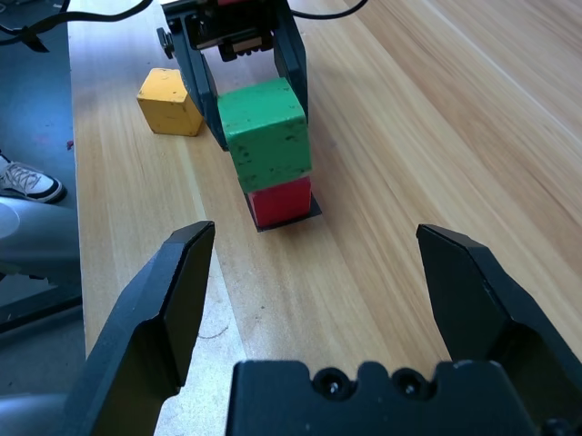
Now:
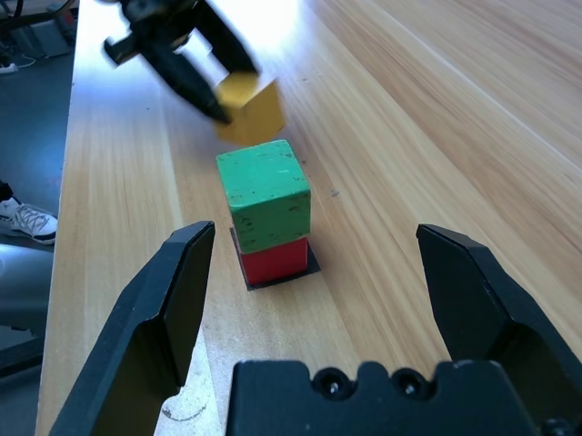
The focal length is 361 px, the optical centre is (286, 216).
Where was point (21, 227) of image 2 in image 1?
[13, 186]
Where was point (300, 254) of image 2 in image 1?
[303, 198]
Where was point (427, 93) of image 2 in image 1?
[421, 45]
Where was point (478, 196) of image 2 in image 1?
[464, 145]
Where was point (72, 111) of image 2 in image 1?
[73, 66]
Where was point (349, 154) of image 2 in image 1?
[346, 107]
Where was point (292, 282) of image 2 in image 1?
[297, 223]
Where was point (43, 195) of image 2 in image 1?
[31, 154]
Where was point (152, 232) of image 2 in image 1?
[166, 183]
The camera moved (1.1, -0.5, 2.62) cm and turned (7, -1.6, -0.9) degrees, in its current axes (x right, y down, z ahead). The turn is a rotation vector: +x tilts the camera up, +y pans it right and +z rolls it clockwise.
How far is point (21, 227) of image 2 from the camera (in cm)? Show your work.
In image 1: (13, 186)
Lens distortion: small
Without the rotation = (13, 186) rotated by (-7, 1.6, 0.9) degrees = (30, 226)
Shift in x = 30 - 21 = 9 px, too small to triangulate
Depth by eye ≈ 117.8 cm
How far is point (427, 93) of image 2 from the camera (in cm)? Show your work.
In image 1: (421, 45)
Lens distortion: small
Without the rotation = (421, 45) rotated by (-7, 1.6, 0.9) degrees = (428, 97)
Shift in y = 97 - 93 = 4 px, too small to triangulate
Depth by eye ≈ 35.3 cm
